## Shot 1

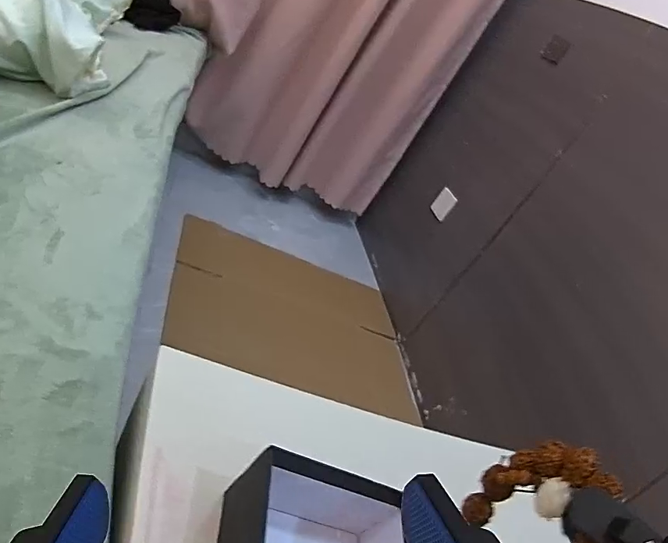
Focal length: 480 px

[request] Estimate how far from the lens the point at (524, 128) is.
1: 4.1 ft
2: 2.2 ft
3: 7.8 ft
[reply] 1
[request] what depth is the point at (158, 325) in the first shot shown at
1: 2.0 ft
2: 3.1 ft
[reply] 2
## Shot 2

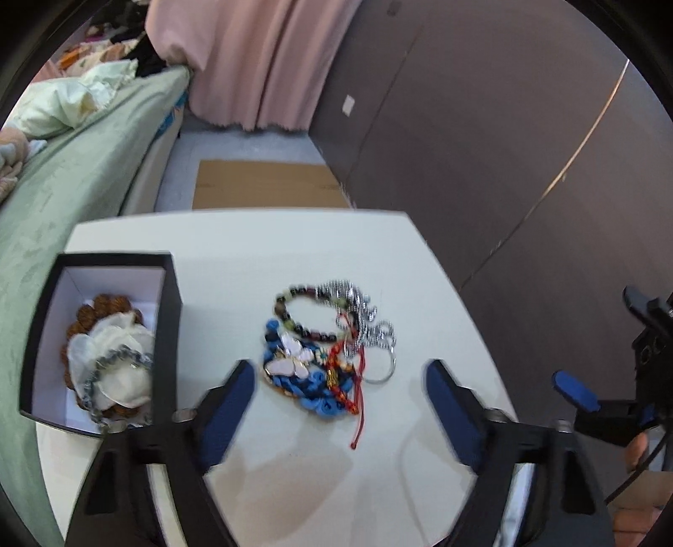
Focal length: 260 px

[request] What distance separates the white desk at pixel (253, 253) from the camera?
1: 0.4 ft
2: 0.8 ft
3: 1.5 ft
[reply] 2
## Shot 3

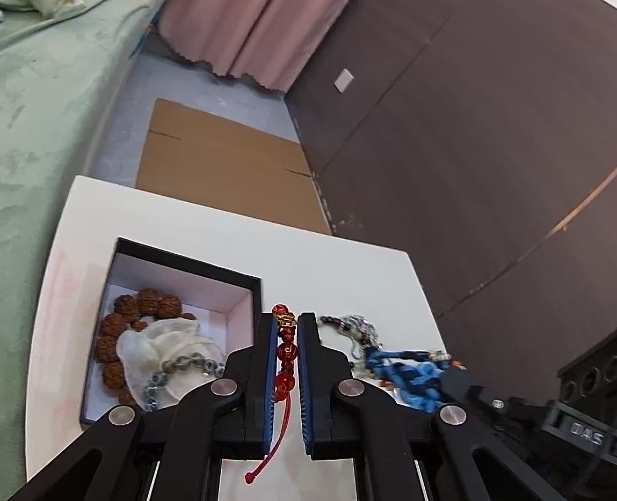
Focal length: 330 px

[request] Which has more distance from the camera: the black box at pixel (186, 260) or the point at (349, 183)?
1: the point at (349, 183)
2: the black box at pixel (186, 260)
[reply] 1
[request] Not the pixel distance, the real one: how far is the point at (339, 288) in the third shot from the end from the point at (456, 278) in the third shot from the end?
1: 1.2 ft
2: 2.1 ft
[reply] 1
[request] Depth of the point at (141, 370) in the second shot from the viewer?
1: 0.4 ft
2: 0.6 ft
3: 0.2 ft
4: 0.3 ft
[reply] 1
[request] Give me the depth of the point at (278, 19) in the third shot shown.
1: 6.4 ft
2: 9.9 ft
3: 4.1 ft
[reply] 3
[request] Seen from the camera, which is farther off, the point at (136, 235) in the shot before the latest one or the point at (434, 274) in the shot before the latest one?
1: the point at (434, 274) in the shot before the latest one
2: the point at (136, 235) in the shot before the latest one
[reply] 1
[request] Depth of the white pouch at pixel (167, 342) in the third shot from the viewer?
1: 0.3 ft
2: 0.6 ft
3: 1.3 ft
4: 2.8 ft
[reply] 2
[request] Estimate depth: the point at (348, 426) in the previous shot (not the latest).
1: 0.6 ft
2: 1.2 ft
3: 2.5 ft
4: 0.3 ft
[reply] 1
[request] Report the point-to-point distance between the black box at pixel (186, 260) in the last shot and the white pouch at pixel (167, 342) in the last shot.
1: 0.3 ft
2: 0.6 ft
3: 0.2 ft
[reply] 3
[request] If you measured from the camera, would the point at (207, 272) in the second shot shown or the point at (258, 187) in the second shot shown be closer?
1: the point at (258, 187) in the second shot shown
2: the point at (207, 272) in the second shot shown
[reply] 2
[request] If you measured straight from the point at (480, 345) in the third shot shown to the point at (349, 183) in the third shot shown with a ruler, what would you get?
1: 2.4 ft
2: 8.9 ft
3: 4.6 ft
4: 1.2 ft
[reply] 1
